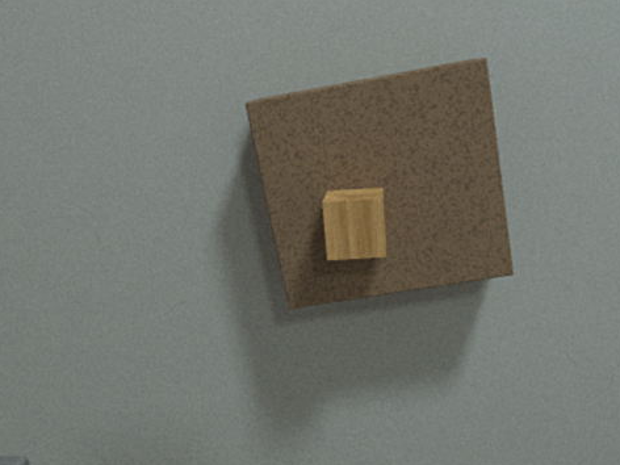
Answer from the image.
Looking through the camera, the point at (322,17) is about 34.6 centimetres away.
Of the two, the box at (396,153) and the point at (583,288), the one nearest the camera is the box at (396,153).
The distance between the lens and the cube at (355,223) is 29.9 centimetres.
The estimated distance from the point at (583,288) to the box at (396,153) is 14.4 centimetres.
